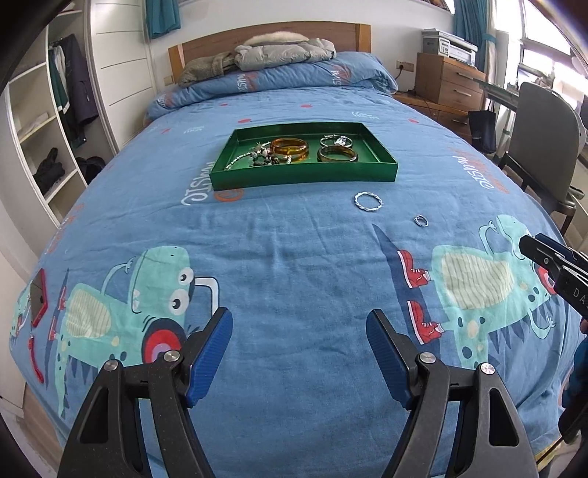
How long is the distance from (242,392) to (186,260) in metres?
0.173

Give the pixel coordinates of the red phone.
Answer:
(38, 297)

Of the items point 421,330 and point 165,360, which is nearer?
point 165,360

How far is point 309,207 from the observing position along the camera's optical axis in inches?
11.82

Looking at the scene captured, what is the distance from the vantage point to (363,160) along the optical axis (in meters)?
0.392

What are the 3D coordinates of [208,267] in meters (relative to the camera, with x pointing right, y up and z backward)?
(-0.106, -0.020, -0.252)

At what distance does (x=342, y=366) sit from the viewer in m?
0.176

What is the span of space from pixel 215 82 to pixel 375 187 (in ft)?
4.117

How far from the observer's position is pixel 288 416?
152mm

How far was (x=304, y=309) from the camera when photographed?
0.704ft

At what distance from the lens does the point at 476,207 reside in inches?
11.60

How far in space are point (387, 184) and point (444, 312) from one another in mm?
220

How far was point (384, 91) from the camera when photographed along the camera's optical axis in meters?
1.095

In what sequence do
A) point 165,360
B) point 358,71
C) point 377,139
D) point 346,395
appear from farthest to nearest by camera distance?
point 358,71, point 377,139, point 346,395, point 165,360

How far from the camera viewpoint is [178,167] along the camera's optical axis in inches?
16.88

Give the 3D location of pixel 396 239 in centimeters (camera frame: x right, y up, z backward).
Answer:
(11.8, 1.3, -25.8)

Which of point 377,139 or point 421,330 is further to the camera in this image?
point 377,139

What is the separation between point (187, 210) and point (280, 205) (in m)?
0.148
